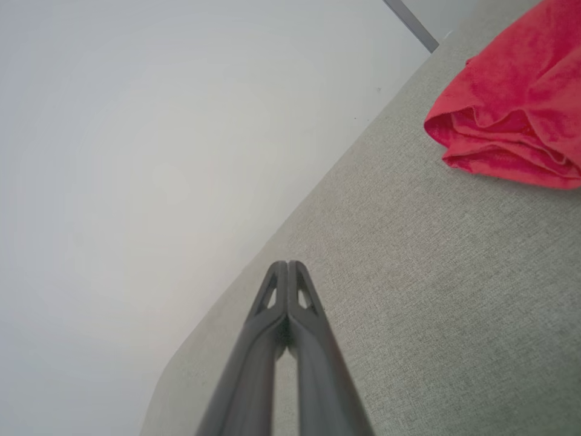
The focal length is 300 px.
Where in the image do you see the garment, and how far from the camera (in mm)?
(544,102), 159 mm

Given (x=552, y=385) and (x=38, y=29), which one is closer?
(x=552, y=385)

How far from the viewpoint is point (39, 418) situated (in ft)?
2.225

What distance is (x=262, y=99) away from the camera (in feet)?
1.935

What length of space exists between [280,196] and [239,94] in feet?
0.734

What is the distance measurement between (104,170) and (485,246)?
63.0 cm

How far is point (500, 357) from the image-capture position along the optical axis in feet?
0.469

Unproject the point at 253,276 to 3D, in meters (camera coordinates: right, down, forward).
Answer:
(-0.057, 0.090, 0.453)

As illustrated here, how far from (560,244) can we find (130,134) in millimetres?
644

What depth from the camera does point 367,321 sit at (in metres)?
0.219

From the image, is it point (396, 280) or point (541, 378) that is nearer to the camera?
point (541, 378)

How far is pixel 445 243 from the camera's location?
0.660 ft

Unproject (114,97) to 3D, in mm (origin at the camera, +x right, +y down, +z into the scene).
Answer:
(-313, -214, 531)

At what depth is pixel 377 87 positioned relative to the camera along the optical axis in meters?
0.595

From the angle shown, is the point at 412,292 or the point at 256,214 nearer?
the point at 412,292

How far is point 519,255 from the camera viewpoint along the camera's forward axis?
0.160 m

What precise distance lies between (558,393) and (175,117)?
2.083 feet

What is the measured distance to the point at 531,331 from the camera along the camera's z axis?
13.8cm
